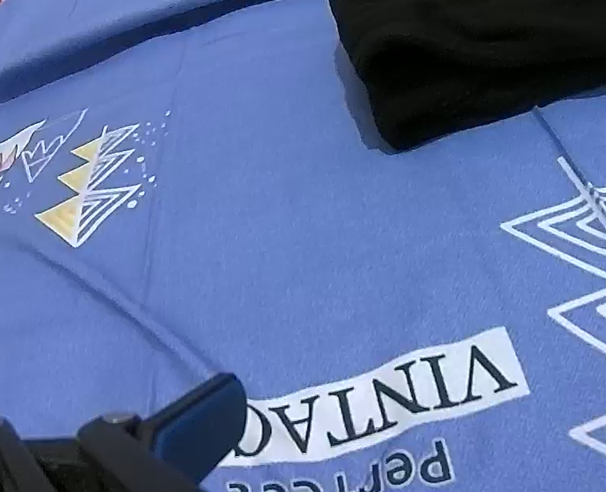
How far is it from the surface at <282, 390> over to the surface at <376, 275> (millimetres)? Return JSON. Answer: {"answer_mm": 75}
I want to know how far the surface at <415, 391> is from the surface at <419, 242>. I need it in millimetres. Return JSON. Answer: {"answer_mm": 86}
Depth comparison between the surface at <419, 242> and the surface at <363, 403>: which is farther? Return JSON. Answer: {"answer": "surface at <419, 242>"}
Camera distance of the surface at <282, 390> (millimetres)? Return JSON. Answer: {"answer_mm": 270}
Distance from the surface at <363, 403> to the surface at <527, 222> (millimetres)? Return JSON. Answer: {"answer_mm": 125}
